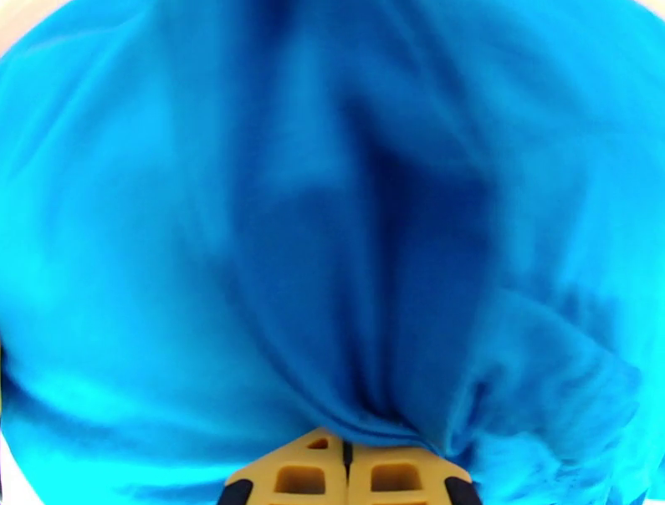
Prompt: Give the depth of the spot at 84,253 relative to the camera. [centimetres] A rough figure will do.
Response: The camera is 8 cm from the spot at 84,253.

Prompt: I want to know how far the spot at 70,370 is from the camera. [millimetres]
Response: Estimated at 78 mm.

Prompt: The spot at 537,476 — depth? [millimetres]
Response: It's roughly 93 mm from the lens.

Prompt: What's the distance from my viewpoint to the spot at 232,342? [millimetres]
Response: I'd estimate 84 mm.

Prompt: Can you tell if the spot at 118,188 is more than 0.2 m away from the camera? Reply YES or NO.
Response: NO

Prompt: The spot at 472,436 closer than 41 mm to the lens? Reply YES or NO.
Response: NO

